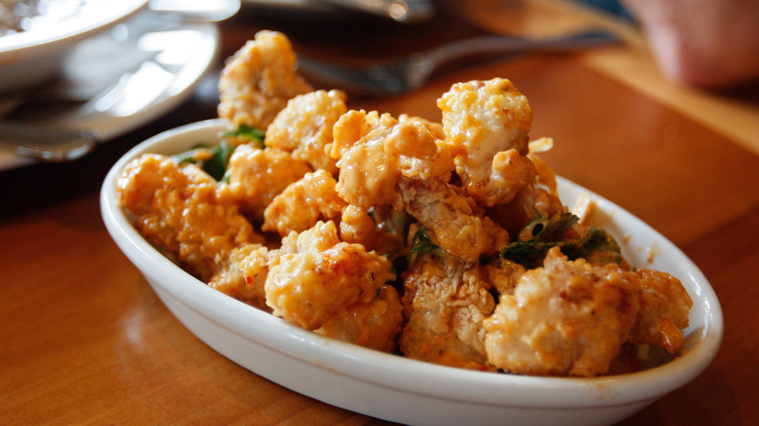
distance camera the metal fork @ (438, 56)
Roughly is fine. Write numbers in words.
five hundred sixteen millimetres
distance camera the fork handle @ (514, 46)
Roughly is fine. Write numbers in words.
five hundred thirty-five millimetres
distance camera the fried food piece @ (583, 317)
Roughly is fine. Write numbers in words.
two hundred fifty-nine millimetres
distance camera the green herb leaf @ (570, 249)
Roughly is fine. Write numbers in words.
three hundred three millimetres
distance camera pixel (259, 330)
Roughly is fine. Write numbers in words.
two hundred seventy-two millimetres
